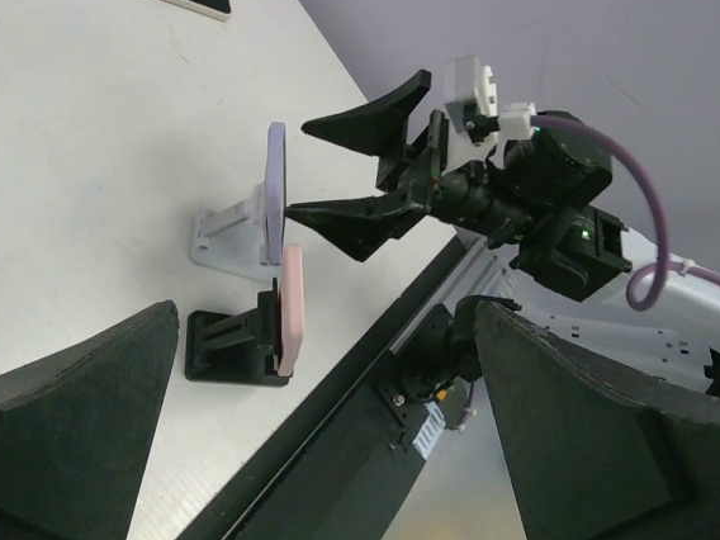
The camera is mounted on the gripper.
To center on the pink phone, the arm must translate left.
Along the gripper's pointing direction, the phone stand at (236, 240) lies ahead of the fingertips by twenty-nine centimetres.
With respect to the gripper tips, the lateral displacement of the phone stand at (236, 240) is eleven centimetres to the left.
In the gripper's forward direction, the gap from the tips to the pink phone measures twelve centimetres.
